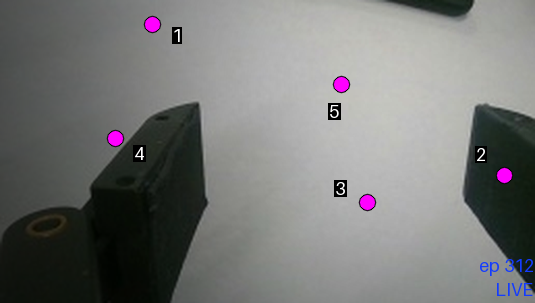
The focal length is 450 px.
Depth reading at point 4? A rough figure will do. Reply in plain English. Along the camera's viewing axis, point 4 is 16 cm out.
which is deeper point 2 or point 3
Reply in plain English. Of point 2 and point 3, the more distant from the viewpoint is point 3.
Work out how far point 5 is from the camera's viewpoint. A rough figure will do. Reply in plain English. From the look of it, point 5 is 20 cm from the camera.
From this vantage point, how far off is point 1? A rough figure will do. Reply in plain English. The camera is separated from point 1 by 18 cm.
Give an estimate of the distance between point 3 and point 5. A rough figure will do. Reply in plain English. The distance of point 3 from point 5 is about 6 cm.
